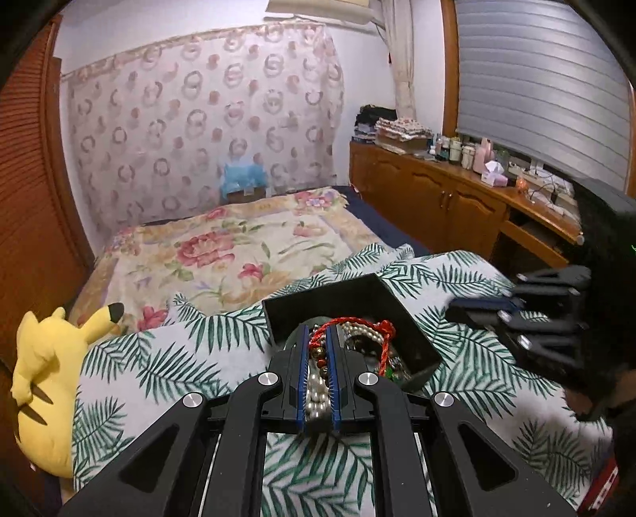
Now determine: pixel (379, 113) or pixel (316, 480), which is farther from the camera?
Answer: pixel (379, 113)
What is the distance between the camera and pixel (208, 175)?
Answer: 5.6 ft
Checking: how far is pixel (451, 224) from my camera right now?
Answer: 4.2 ft
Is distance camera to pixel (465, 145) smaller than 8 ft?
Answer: yes
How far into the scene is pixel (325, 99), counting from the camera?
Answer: 5.5 ft
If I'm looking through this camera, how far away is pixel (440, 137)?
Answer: 4.9 ft
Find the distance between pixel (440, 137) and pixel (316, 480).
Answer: 6.6 ft
